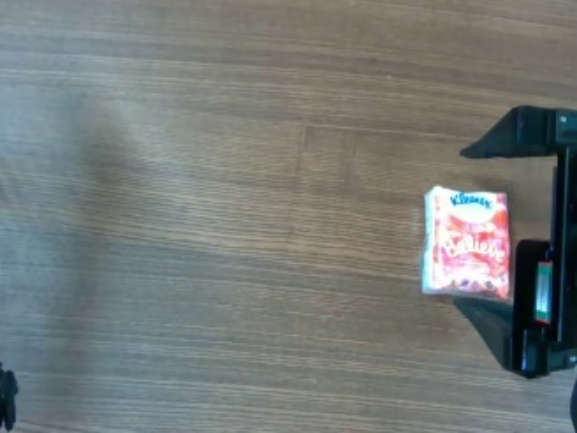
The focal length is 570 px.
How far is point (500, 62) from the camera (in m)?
0.447
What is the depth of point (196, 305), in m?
0.380
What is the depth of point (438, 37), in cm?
45.0
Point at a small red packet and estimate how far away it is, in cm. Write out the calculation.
Position in the image: (467, 261)
Endpoints: (465, 294), (470, 192)
Apparent size = √((470 − 465)² + (294 − 192)²) = 102 px
Physical size ≈ 6.7 cm
Depth = focal length × physical size / apparent size = 570 × 6.7 / 102 = 37.4 cm
